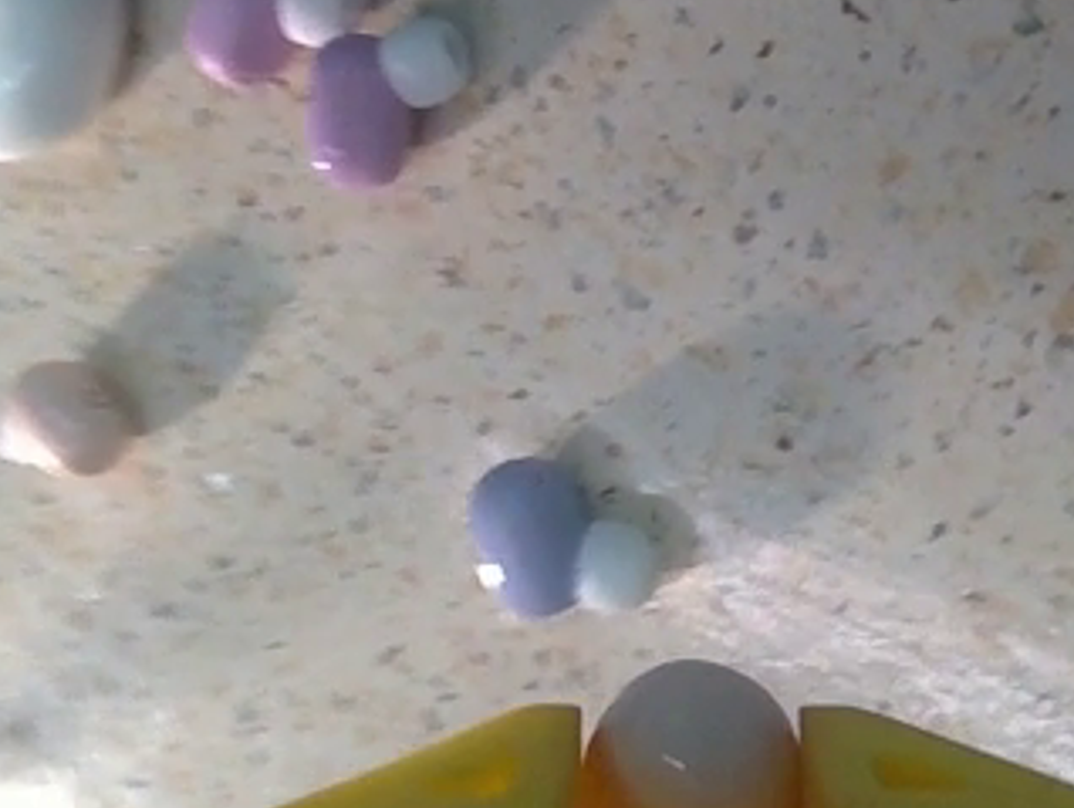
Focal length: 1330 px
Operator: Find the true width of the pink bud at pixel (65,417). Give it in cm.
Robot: Approx. 2.0 cm.
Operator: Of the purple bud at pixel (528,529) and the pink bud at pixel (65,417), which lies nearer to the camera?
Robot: The purple bud.
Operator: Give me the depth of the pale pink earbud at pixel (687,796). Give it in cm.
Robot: Approx. 8.5 cm.
